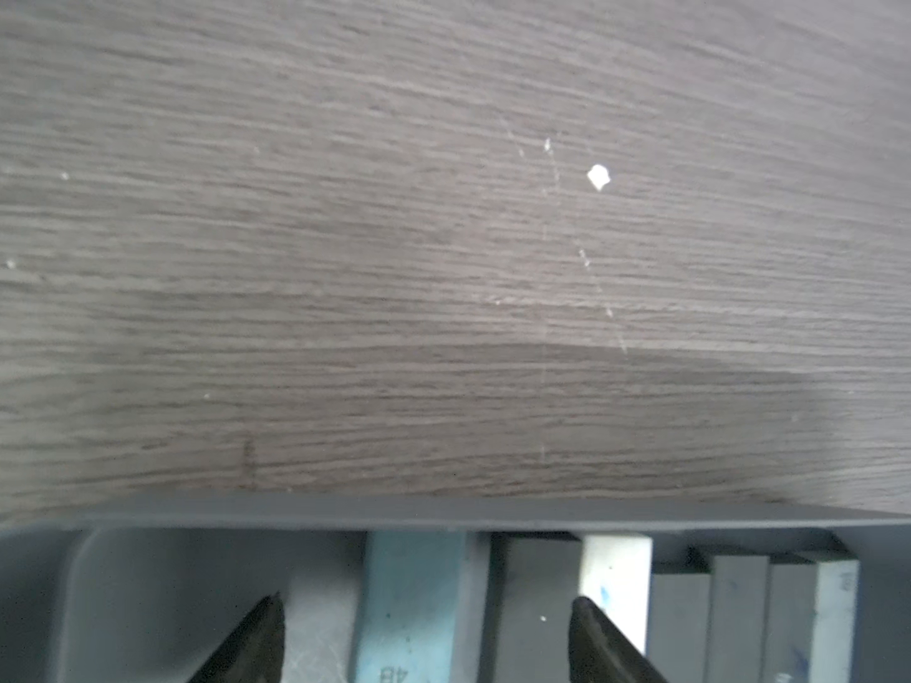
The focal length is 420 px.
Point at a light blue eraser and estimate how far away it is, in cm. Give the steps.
Location: (407, 622)
Opposite edges: (356, 617), (456, 631)
Apparent size = sqrt((456 - 356)^2 + (631 - 617)^2) = 101 px
Real size: about 2.7 cm
Distance = focal length * real size / apparent size = 420 * 2.7 / 101 = 11.2 cm
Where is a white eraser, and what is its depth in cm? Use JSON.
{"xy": [617, 577], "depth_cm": 12.3}
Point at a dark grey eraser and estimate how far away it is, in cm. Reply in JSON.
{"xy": [527, 629], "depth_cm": 11.8}
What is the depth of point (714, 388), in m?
0.14
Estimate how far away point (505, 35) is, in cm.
12.2
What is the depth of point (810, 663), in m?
0.15
